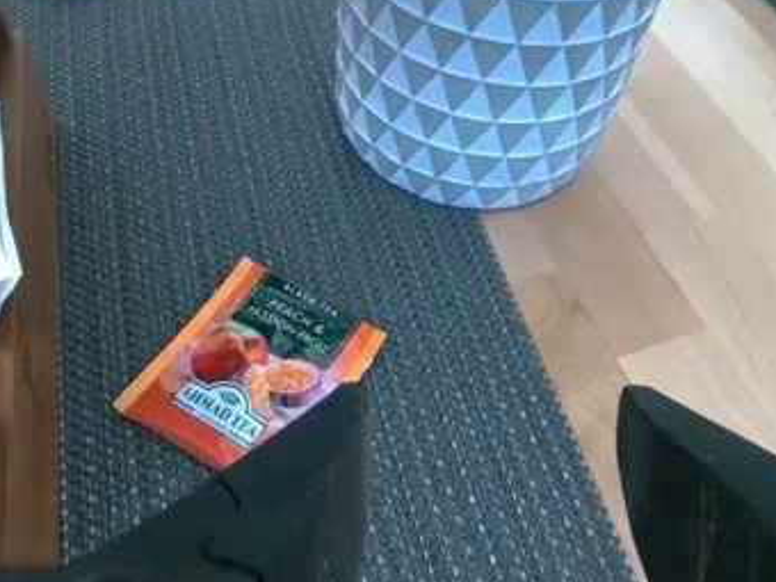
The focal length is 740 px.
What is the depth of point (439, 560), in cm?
24.3
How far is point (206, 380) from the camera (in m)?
0.267
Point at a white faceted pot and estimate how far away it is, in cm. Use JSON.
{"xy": [491, 14], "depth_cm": 25.9}
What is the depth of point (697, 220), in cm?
35.5
